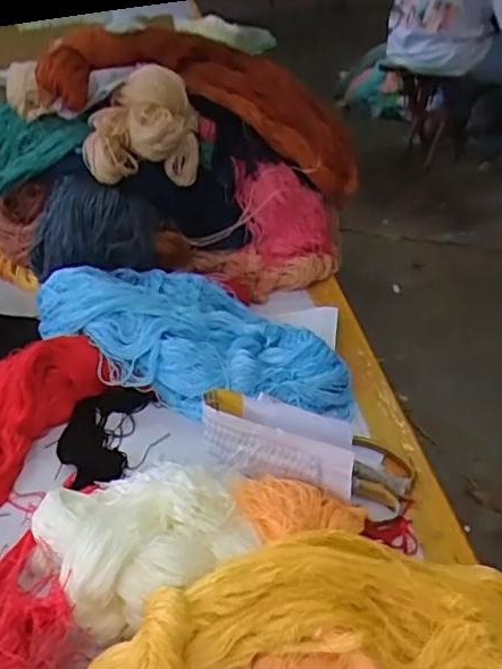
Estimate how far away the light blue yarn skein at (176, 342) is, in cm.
74.6
